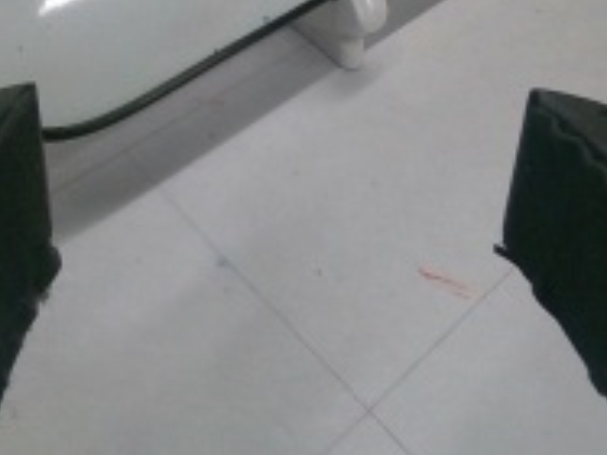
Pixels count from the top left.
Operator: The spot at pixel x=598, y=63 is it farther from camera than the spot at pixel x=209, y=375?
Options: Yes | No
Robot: Yes
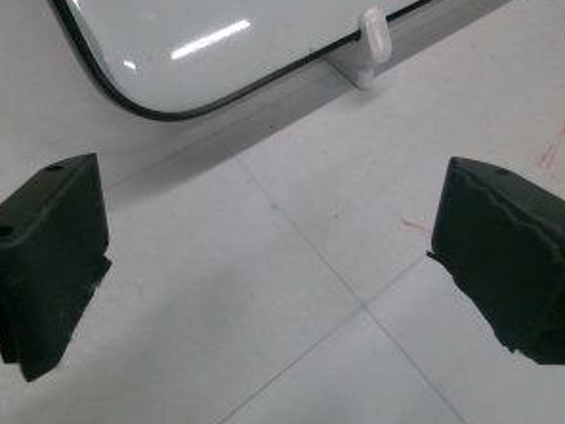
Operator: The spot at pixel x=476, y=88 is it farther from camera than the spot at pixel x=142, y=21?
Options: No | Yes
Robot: Yes
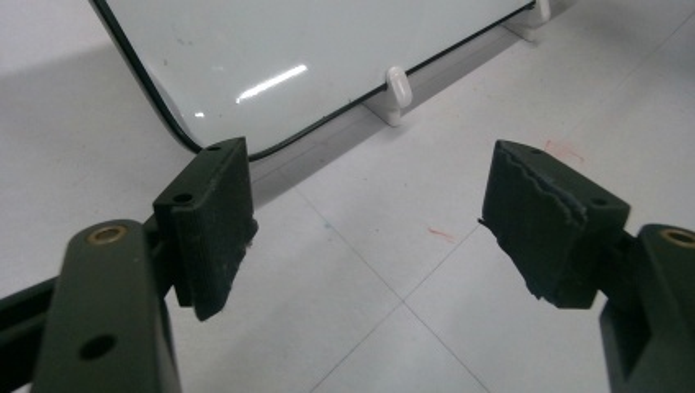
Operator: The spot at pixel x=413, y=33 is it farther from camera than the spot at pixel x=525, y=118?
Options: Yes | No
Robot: No
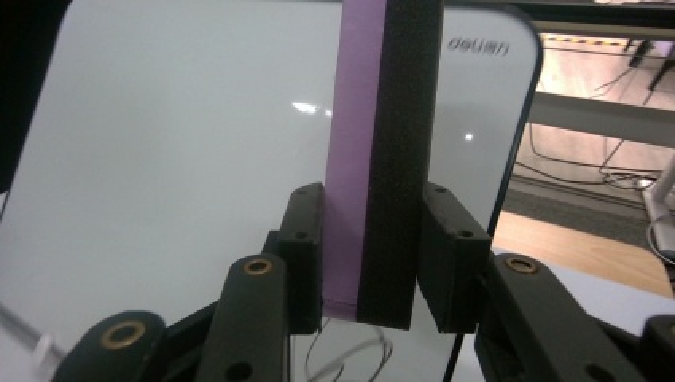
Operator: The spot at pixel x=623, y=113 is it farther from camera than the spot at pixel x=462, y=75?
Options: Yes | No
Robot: Yes
